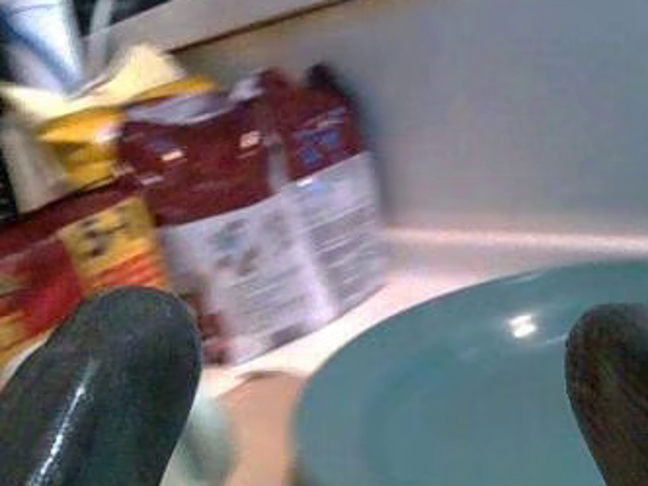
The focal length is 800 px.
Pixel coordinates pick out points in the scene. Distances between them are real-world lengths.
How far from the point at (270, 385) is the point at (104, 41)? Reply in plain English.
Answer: It comes to 0.390 metres.
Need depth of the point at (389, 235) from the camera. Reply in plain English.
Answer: It's roughly 0.568 metres from the lens.
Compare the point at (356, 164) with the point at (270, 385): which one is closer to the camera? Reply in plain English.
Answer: The point at (270, 385) is nearer the lens.
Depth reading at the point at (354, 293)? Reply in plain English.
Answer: The point at (354, 293) sits about 0.537 metres away.
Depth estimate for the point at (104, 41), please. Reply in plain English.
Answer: The camera is 0.696 metres from the point at (104, 41).
